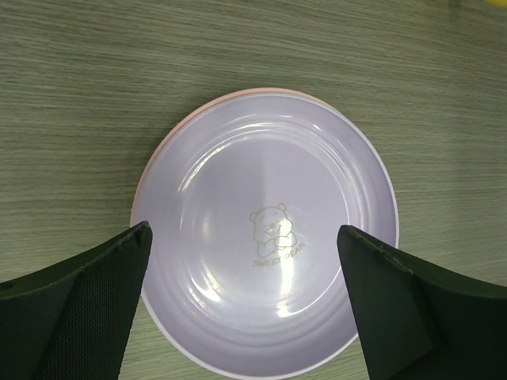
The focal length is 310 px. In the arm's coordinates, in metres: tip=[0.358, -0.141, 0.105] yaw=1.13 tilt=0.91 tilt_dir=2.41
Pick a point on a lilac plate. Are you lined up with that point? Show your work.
Lilac plate: at (249, 189)
Where the gripper would land if lowered vertically: (209, 214)
Offset right in the image: about 0.029 m
Offset up in the image: about 0.018 m
Image right, in the arm's axes = (cos(yaw), sin(yaw)) = (cos(1.13), sin(1.13)) = (0.427, 0.904)
Image up, in the arm's axes = (-sin(yaw), cos(yaw)) = (-0.904, 0.427)
Move = offset right * image right + offset up * image up = 0.029 * (0.427, 0.904) + 0.018 * (-0.904, 0.427) = (-0.004, 0.034) m
Goal = tip + move = (0.358, -0.141) + (-0.004, 0.034) = (0.354, -0.107) m
Distance to move = sqrt((-0.004)^2 + 0.034^2) = 0.034 m
Lined up (within 0.02 m)? 0.034 >= 0.02, so no
